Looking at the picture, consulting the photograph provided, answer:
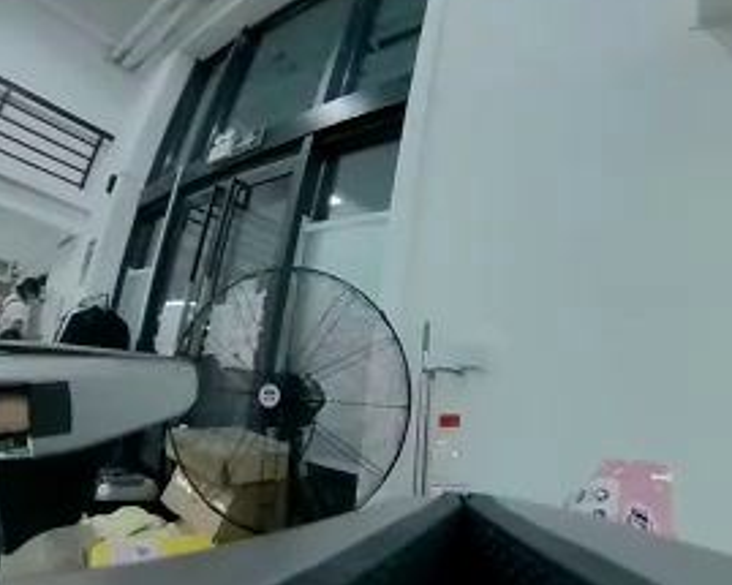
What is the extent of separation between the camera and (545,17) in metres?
1.35

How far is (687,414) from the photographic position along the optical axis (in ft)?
2.55

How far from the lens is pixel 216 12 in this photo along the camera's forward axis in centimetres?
387.4

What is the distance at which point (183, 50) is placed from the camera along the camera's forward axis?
4.33 meters

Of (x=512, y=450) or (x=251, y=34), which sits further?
(x=251, y=34)

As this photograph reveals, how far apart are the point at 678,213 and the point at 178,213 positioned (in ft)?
11.66

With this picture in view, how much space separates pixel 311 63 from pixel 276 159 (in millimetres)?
960

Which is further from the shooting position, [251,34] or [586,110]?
[251,34]

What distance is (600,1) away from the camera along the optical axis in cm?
121.4

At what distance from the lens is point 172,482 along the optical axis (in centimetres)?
167.5

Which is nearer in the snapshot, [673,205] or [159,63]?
[673,205]

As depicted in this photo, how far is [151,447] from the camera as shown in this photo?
273.6 cm

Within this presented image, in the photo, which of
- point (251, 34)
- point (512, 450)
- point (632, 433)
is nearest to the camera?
point (632, 433)

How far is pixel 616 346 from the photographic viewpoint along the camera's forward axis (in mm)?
932

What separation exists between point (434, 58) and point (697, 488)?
73.28 inches

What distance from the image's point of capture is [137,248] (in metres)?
3.99

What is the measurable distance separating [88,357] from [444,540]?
0.13 meters

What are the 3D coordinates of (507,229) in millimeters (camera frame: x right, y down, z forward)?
(436, -200, 1223)

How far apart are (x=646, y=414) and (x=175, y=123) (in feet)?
16.09

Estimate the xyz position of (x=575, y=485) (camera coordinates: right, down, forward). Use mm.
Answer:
(524, 512, 909)

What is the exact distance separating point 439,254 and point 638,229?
0.64 meters

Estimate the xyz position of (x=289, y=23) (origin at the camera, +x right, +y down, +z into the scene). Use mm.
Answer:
(-834, -2576, 3664)

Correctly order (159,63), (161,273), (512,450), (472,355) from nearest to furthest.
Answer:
(512,450) < (472,355) < (161,273) < (159,63)
